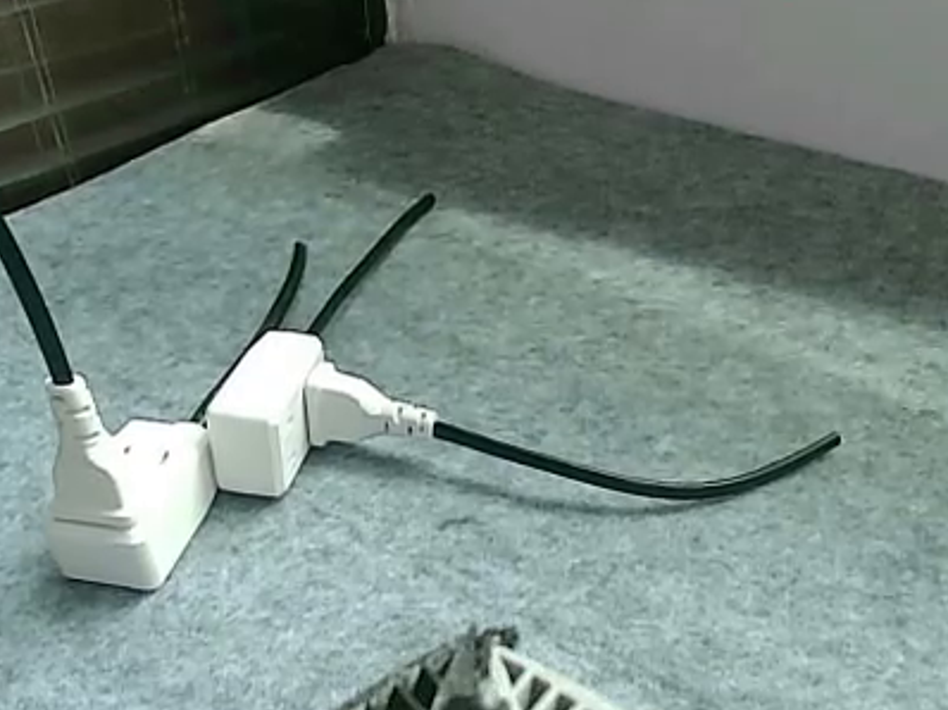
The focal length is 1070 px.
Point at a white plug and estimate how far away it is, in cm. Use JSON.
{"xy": [134, 491], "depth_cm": 26.9}
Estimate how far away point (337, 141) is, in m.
0.490
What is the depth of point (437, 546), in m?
0.290
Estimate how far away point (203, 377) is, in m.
0.352
